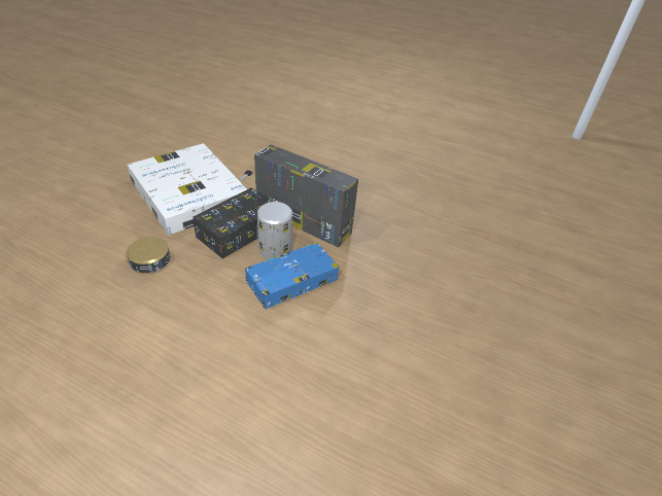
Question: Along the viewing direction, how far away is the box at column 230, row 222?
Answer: Its depth is about 41.3 inches.

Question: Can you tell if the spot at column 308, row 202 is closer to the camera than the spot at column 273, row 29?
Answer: yep

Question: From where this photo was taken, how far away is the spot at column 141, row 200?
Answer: Depth: 46.7 inches.

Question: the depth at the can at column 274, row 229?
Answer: That's 39.2 inches.

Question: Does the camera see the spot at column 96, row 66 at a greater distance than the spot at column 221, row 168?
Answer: yep

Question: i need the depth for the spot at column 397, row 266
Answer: Its depth is about 42.2 inches.

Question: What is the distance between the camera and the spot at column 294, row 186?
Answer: About 42.2 inches from the camera.

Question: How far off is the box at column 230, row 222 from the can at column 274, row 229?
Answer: Roughly 4.6 inches in a straight line.

